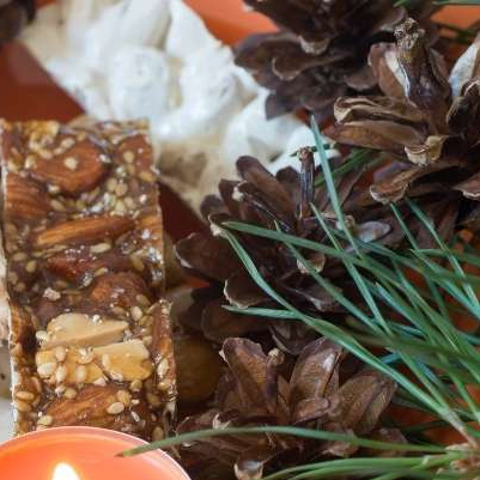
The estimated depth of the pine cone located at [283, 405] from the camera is 0.348 m.
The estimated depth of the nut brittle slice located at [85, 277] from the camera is 0.384 m.
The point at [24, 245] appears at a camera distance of 0.387 m.
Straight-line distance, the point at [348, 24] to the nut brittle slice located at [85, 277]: 0.073 m.
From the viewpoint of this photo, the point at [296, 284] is 0.369 m away.
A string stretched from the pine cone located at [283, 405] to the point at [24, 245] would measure 0.067 m.
